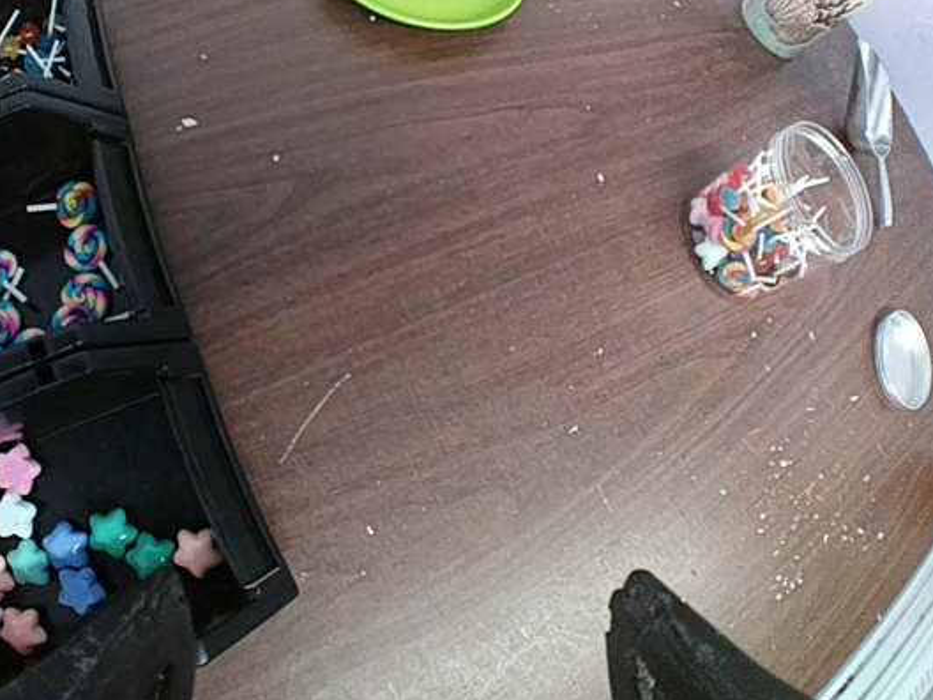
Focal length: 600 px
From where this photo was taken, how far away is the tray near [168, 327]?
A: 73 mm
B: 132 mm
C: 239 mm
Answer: C
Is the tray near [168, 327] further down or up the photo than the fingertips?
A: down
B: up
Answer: B
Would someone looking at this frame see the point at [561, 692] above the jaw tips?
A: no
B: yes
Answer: A
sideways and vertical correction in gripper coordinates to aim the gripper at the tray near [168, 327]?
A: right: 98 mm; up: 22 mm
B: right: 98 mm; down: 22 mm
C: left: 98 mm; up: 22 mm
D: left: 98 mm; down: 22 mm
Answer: D
